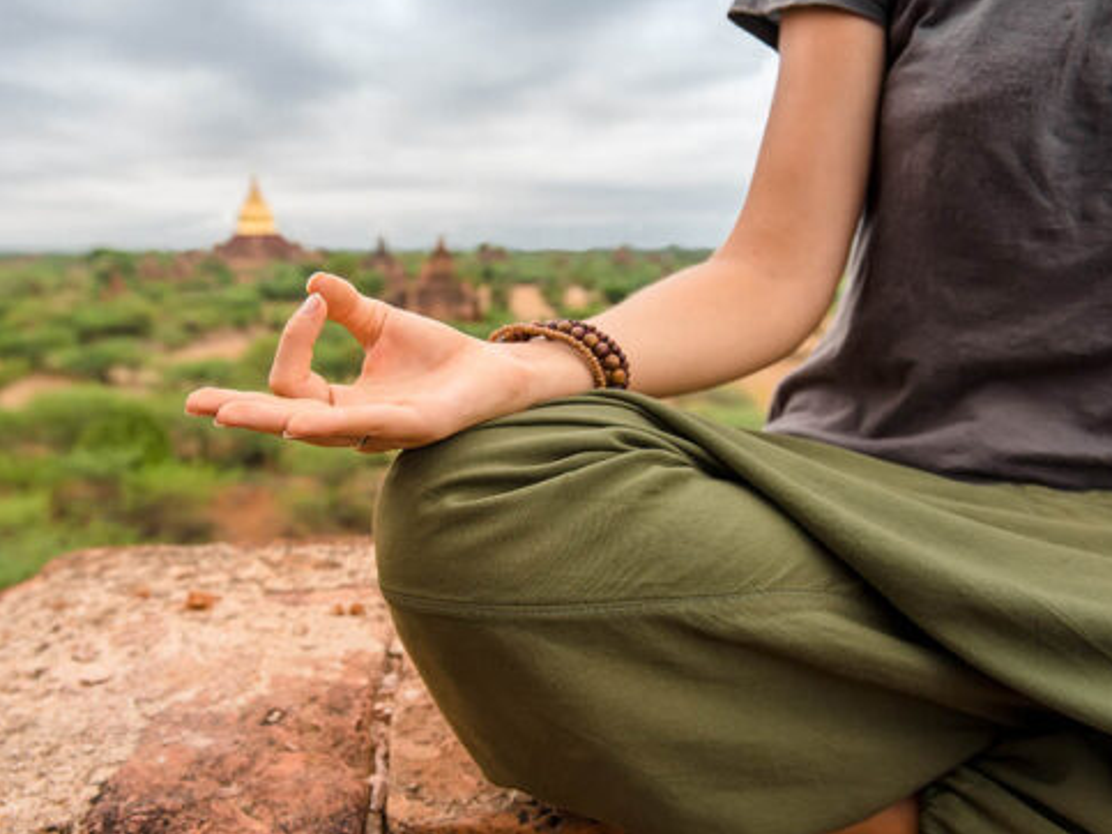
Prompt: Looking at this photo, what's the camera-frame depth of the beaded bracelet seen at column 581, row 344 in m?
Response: 0.489 metres

